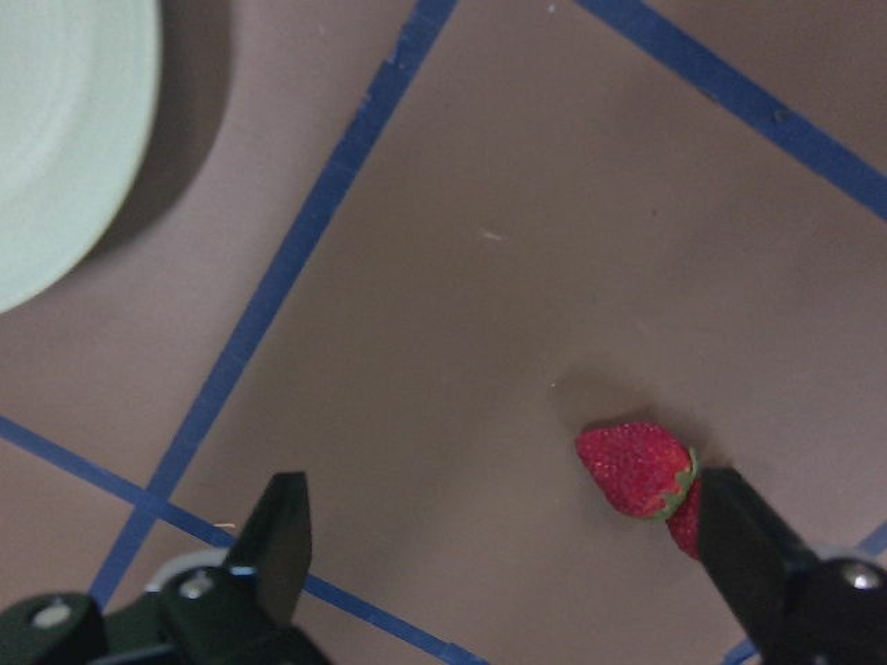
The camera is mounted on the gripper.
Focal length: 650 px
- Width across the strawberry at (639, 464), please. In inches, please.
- 1.4in
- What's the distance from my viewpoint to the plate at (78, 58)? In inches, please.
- 7.3in
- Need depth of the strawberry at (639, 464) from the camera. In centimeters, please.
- 20.8cm
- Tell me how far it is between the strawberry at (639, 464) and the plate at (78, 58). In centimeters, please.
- 20.7cm
